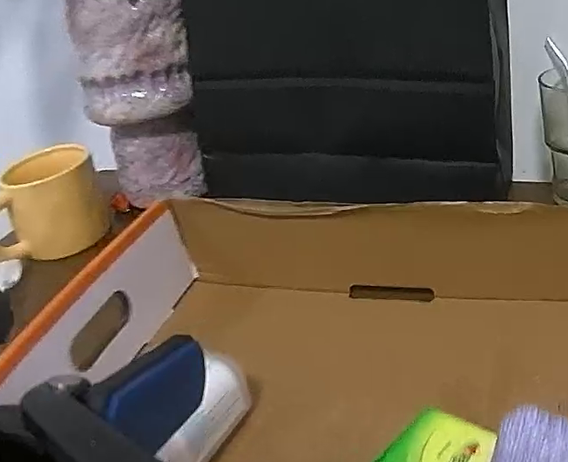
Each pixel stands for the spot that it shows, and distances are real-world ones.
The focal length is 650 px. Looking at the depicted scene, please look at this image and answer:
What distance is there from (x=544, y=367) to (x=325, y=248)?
16.6 cm

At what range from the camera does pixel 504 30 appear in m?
0.460

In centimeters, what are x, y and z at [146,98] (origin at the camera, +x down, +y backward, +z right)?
(-11.5, -56.3, -12.5)

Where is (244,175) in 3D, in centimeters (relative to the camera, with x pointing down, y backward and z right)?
(-4.6, -55.1, -3.4)

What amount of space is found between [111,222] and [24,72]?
30.9 cm

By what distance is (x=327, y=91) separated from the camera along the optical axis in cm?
48.6

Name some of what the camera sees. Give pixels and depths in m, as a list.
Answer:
- green packet (433,459): 0.281 m

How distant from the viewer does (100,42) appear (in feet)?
1.783

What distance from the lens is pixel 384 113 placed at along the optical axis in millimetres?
473

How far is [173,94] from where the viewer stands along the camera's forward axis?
569mm

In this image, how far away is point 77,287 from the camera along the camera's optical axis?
15.03 inches

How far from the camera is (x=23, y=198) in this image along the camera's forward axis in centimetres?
54.6

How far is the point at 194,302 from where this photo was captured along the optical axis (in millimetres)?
472

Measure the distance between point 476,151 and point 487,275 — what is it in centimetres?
10.1

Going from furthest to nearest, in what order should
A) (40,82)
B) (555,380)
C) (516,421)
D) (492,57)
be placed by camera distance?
1. (40,82)
2. (492,57)
3. (555,380)
4. (516,421)

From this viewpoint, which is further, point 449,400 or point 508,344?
point 508,344

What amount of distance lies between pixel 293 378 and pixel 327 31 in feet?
0.821

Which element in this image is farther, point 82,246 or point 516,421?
point 82,246
